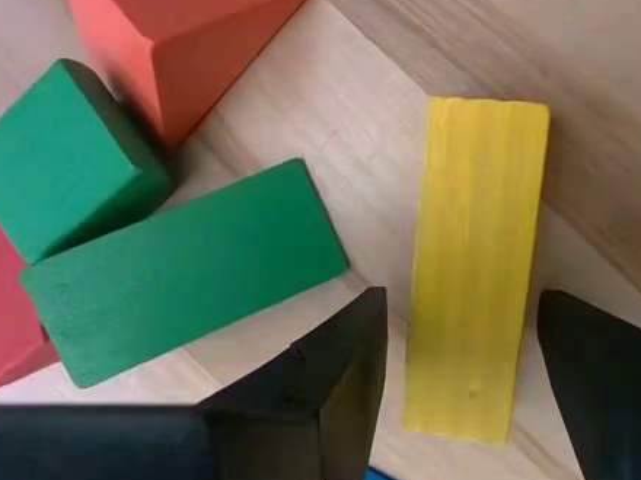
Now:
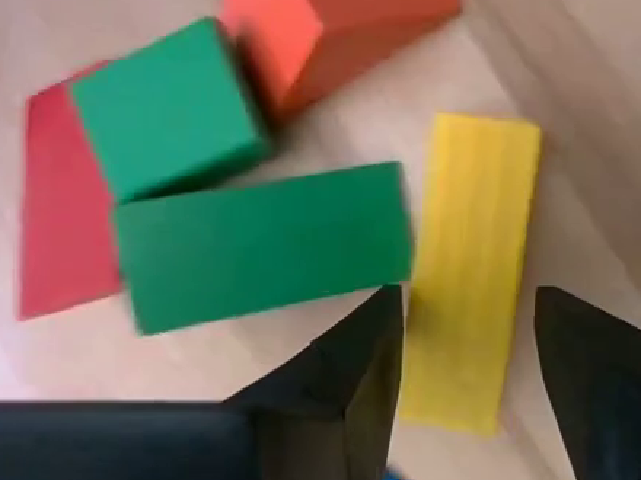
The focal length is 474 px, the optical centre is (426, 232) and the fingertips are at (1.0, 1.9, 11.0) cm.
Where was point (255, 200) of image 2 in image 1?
[163, 229]
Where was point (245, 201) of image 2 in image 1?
[153, 232]
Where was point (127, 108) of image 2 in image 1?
[12, 169]
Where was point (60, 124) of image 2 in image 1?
out of view
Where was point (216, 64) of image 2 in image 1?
[80, 105]
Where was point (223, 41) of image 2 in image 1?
[84, 80]
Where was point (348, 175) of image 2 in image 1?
[253, 183]
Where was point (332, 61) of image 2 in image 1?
[192, 71]
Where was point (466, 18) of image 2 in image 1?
out of view
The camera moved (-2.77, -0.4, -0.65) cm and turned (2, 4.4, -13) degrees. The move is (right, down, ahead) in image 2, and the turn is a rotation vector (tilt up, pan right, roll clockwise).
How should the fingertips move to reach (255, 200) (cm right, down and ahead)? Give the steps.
In image 1: (163, 229)
Lens distortion: small
Corrected for the turn = (163, 229) rotated by (-2, -4.4, 13) degrees = (120, 180)
Parallax in x = 120 - 255 = -135 px
Pixels from centre = 120 - 426 = -306 px
Depth = (focal length · move right - pixels from centre · move ahead) / parallax = (474 · (-2.77) - (-306) · (-0.65)) / (-135) = (-1312.98 - 198.9) / (-135) = -1511.88 / (-135) = 11.2 cm
Right of the camera = (x - centre x) · depth / focal length = (255 - 426) · 11.2 / 474 = -4.0 cm
Down from the camera = (y - centre y) · depth / focal length = (200 - 232) · 11.2 / 474 = -0.8 cm
From the fingertips = (right, down, depth) - fingertips = (-4.0, -0.8, 11.2) - (1.0, 1.9, 11.0) = (-5.0, -2.7, 0.2) cm
Between the fingers? no
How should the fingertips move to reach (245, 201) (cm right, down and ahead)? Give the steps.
In image 1: (153, 232)
Lens distortion: small
Corrected for the turn = (153, 232) rotated by (-2, -4.4, 13) degrees = (109, 180)
Parallax in x = 109 - 245 = -136 px
Pixels from centre = 109 - 426 = -317 px
Depth = (focal length · move right - pixels from centre · move ahead) / parallax = (474 · (-2.77) - (-317) · (-0.65)) / (-136) = (-1312.98 - 206.05) / (-136) = -1519.03 / (-136) = 11.2 cm
Right of the camera = (x - centre x) · depth / focal length = (245 - 426) · 11.2 / 474 = -4.3 cm
Down from the camera = (y - centre y) · depth / focal length = (201 - 232) · 11.2 / 474 = -0.7 cm
From the fingertips = (right, down, depth) - fingertips = (-4.3, -0.7, 11.2) - (1.0, 1.9, 11.0) = (-5.3, -2.6, 0.2) cm
Between the fingers? no
